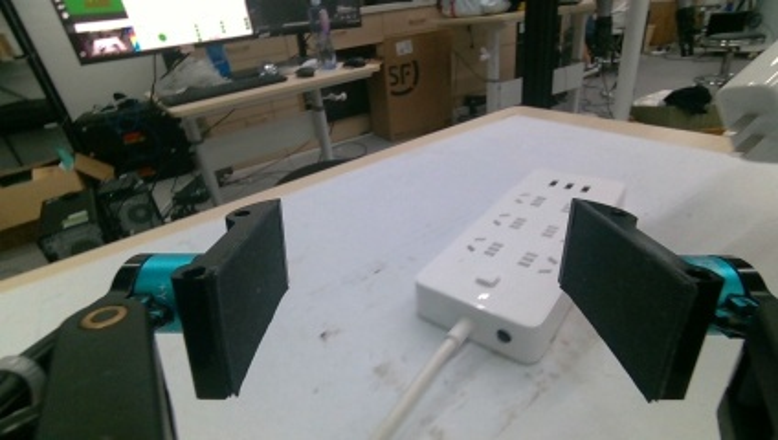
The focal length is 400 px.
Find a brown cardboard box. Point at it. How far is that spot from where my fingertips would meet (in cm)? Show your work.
Where the fingertips would meet: at (423, 246), depth: about 11.4 cm
Brown cardboard box: at (410, 87), depth: about 261.2 cm
Ahead = object depth - fingertip depth = 261.2 - 11.4 = 249.8 cm
Right of the fingertips: about 12.7 cm
Down from the fingertips: about -87.9 cm
Total distance = sqrt(ahead^2 + right^2 + down^2) = sqrt(249.8^2 + 12.7^2 + (-87.9)^2) = 265.1 cm
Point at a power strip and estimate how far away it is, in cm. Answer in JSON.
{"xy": [487, 283], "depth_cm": 25.2}
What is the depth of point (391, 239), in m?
0.369
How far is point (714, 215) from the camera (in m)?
0.345
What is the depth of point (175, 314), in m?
0.076
